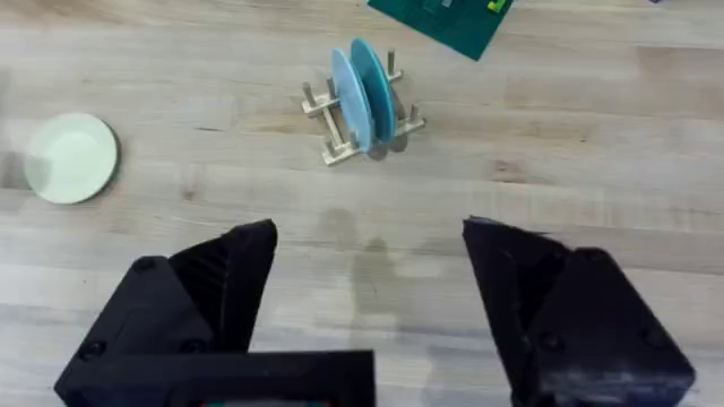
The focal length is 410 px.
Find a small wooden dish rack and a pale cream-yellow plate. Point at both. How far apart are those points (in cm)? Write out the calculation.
Small wooden dish rack: at (328, 124), depth ~ 50.3 cm
Pale cream-yellow plate: at (69, 158), depth ~ 51.1 cm
Offset across the image ~ 32.3 cm
Depth offset = 51.1 - 50.3 = 0.8 cm
Distance = sqrt(offset across the image**2 + depth offset**2) = sqrt(32.3**2 + 0.8**2) = 32.3 cm
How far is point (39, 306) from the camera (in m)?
0.486
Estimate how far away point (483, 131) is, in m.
0.500
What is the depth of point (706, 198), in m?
0.476
